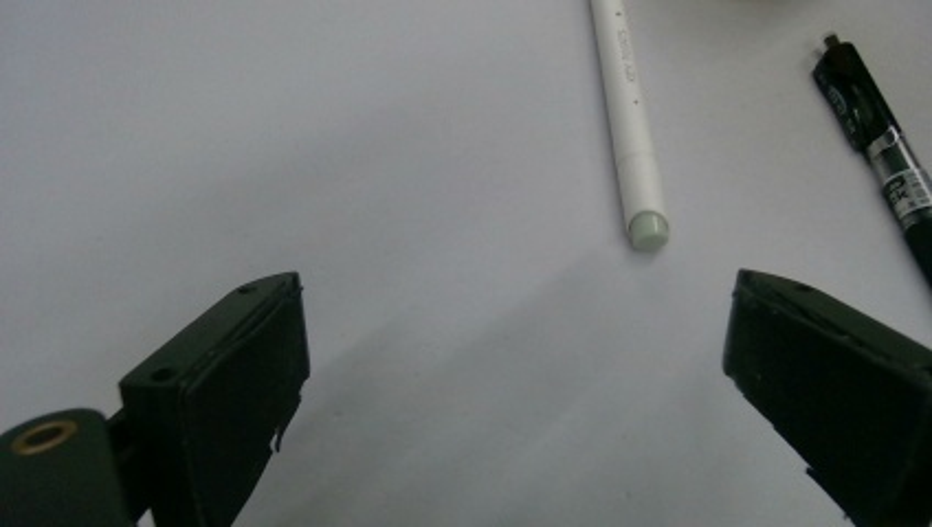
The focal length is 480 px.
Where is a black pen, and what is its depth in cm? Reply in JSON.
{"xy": [884, 165], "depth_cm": 16.7}
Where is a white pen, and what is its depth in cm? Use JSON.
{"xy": [629, 121], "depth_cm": 15.9}
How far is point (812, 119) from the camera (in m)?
0.185
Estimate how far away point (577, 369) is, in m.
0.128
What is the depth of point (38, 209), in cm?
13.3
